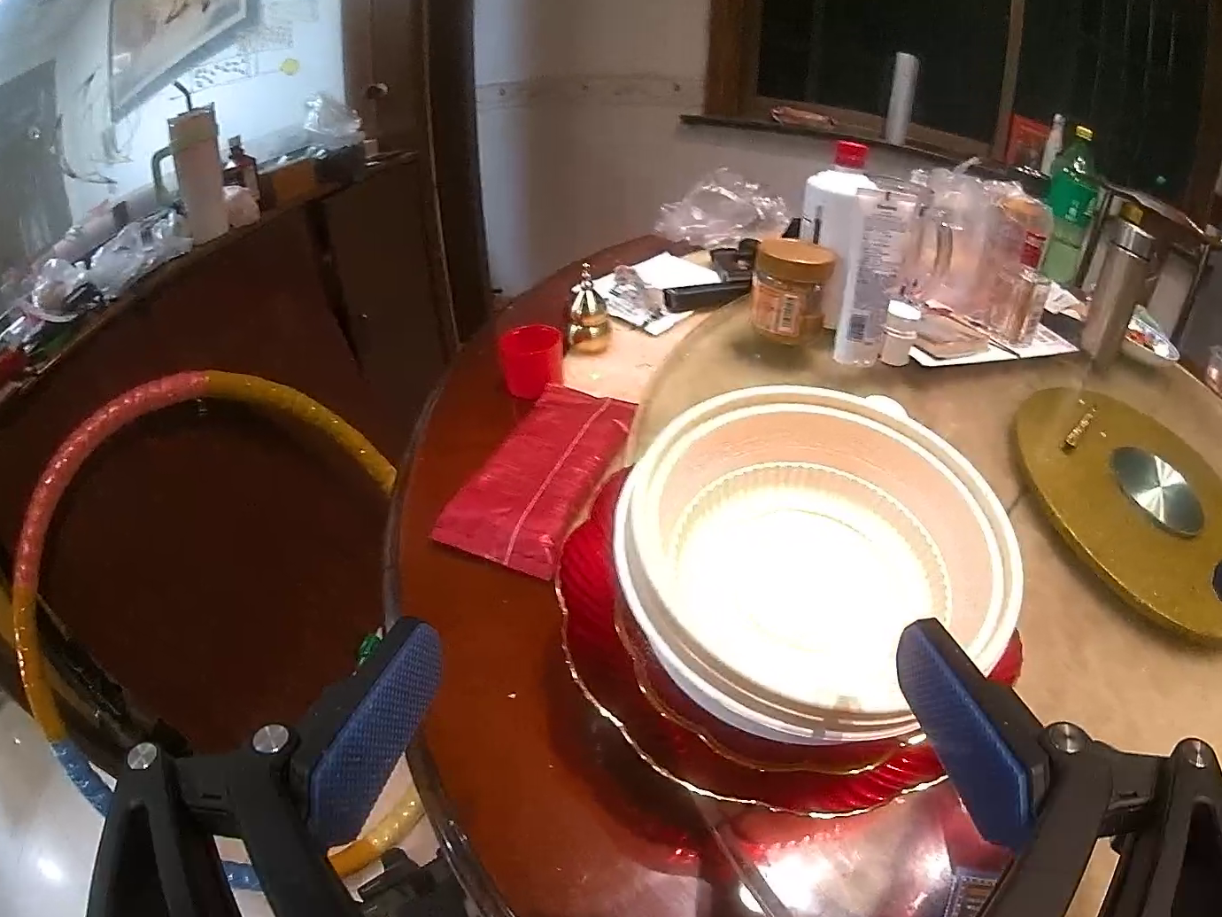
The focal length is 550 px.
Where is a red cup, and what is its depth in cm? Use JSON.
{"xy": [531, 358], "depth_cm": 42.9}
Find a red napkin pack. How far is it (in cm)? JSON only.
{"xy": [534, 483], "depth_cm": 34.7}
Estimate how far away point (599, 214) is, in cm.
167.2
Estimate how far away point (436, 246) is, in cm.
137.8
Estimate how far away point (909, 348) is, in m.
0.46
